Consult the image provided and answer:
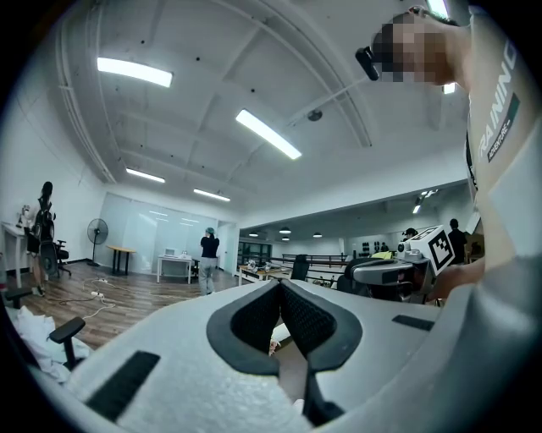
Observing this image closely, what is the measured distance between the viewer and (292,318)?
8.0 cm

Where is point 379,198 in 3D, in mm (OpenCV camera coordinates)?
(1992, -350, 2056)

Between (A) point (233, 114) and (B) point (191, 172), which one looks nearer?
(A) point (233, 114)

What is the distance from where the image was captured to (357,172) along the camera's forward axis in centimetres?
243.6

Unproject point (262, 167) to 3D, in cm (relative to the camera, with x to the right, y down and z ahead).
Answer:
(-40.6, -153.1, 386.3)

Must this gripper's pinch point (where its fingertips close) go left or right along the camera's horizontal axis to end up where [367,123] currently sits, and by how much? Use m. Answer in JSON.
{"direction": "right", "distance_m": 1.726}

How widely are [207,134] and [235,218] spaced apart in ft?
12.077

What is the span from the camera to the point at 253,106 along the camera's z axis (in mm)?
2009

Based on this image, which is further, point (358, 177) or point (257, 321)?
point (358, 177)

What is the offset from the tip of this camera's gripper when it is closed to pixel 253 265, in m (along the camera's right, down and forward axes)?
(-0.530, 1.114, 2.764)

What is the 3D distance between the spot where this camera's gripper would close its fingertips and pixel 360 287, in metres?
1.073

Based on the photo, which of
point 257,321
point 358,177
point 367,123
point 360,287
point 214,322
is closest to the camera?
point 214,322

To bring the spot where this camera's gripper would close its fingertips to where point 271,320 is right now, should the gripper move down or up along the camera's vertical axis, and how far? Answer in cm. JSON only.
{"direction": "down", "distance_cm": 2.7}

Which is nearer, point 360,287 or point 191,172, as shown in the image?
point 360,287

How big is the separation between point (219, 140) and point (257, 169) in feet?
4.809

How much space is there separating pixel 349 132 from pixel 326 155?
853mm

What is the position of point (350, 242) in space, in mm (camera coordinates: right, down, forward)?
(2674, 934, 4203)

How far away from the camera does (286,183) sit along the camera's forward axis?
3.958 m

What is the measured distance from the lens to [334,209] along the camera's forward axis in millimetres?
2765

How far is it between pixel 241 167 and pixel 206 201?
228.9 cm

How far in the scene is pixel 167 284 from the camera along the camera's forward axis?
267.6 cm

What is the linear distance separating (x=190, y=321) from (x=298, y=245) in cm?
502.9

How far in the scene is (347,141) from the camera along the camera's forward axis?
8.204 feet

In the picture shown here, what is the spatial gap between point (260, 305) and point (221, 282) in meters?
4.719

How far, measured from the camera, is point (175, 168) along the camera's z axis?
3.546m

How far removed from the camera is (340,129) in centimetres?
226.3

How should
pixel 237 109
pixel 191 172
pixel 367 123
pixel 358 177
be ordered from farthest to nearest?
pixel 191 172, pixel 358 177, pixel 237 109, pixel 367 123
